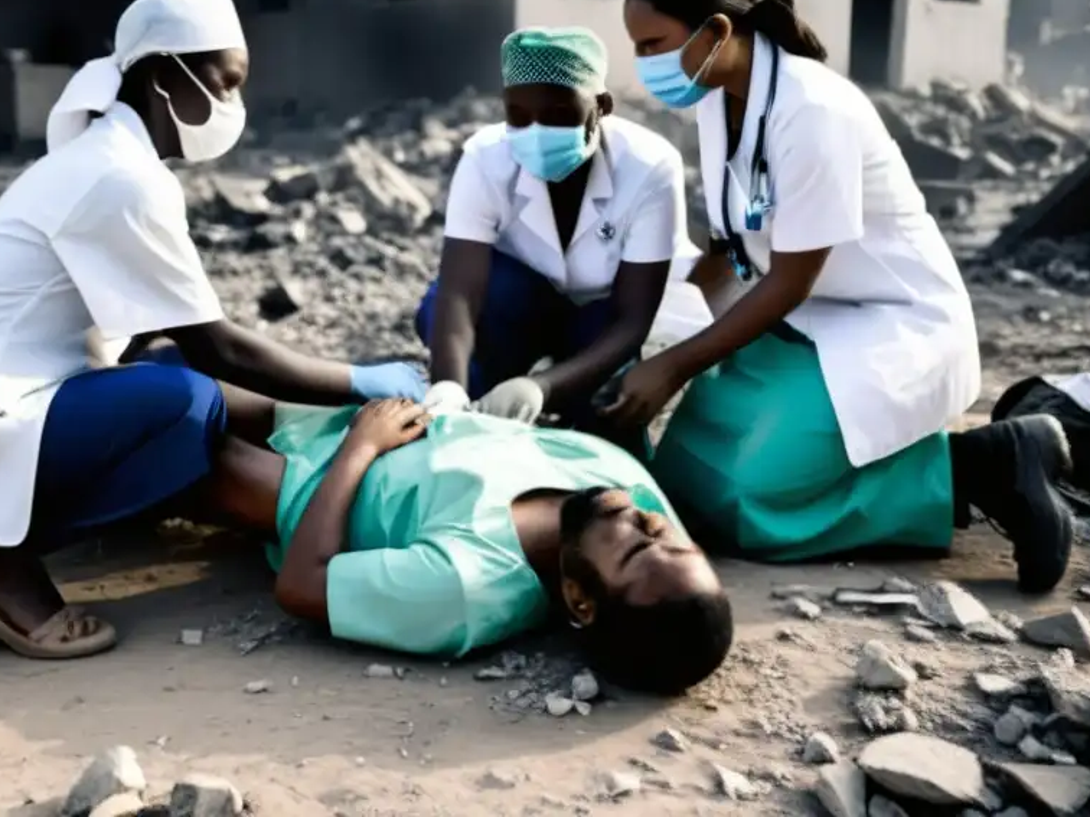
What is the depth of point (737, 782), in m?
2.275
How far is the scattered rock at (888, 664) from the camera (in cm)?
259.2
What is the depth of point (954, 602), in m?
2.916
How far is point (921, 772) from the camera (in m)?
2.221
